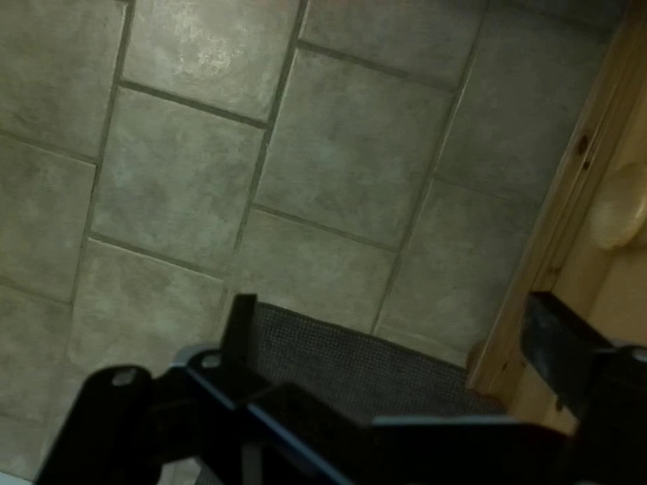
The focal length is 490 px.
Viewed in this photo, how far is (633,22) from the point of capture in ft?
2.646

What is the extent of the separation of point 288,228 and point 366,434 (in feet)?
3.069

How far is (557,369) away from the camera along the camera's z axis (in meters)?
0.142

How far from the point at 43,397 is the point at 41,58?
0.784 meters

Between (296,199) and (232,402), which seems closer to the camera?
(232,402)

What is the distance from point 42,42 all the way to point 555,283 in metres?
1.068

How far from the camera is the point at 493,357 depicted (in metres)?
0.906

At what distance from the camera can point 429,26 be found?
0.900 meters

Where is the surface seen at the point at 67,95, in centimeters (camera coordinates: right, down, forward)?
(-53.1, -30.6, 100.5)

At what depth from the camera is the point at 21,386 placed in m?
1.170

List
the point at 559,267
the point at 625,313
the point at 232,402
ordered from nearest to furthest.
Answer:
the point at 232,402 → the point at 625,313 → the point at 559,267

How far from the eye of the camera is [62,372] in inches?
45.38

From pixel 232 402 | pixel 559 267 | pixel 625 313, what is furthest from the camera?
pixel 559 267

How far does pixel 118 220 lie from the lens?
1056mm

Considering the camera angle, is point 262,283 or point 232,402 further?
point 262,283

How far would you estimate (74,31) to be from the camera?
3.200 feet

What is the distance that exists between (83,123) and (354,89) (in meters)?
0.566

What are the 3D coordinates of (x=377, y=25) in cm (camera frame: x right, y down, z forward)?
(9.8, -39.6, 91.1)

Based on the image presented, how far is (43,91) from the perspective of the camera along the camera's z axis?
1.007 m

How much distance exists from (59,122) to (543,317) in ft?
3.624

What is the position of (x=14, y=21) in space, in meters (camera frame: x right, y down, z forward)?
(-0.627, -0.448, 0.978)

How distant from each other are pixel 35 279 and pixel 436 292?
89.2cm

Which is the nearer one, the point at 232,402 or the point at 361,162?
the point at 232,402
